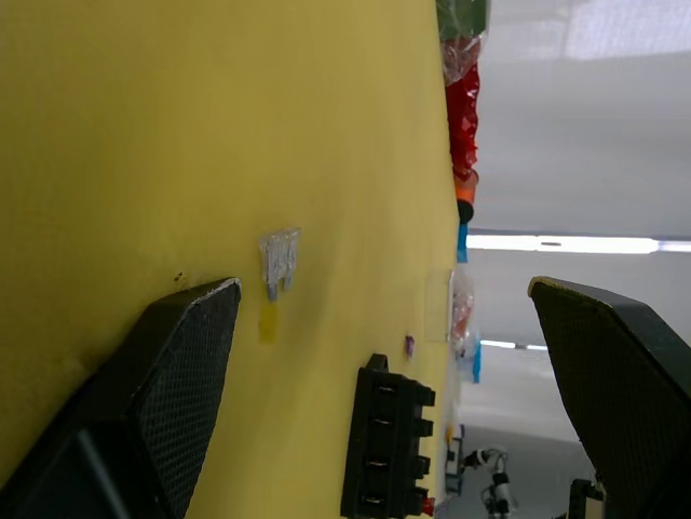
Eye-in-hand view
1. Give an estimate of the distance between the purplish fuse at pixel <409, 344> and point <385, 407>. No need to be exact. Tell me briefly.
It comes to 126 mm.
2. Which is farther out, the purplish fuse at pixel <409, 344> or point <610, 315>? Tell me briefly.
It's the purplish fuse at pixel <409, 344>.
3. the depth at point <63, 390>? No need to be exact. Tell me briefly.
Maybe 61 mm.
